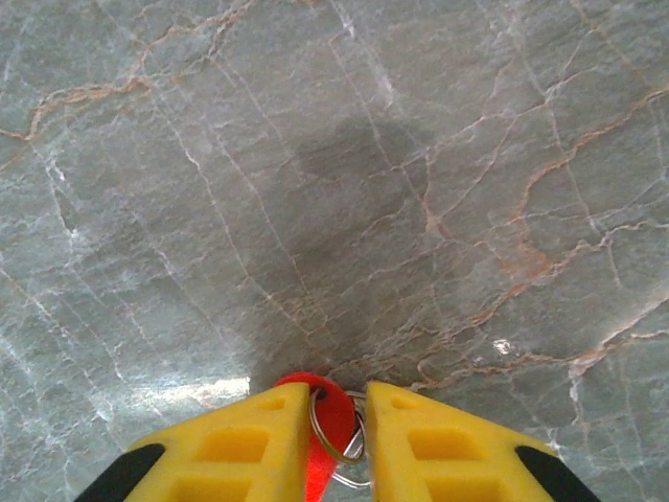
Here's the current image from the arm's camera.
In the real scene, the spot at pixel [377, 320] and the spot at pixel [232, 416] are separated by 1.5 inches, point to point.
The distance between the lens and the red key seen at [326, 421] is 3.7 inches.
From where the picture was taken, the spot at pixel [138, 334] is about 3.9 inches away.
The spot at pixel [394, 61] has a depth from the camera of 3.3 inches.
Measured from the camera, the spot at pixel [378, 140] is 3.4 inches away.
From the viewpoint of this photo, the spot at pixel [377, 320] is 3.7 inches away.
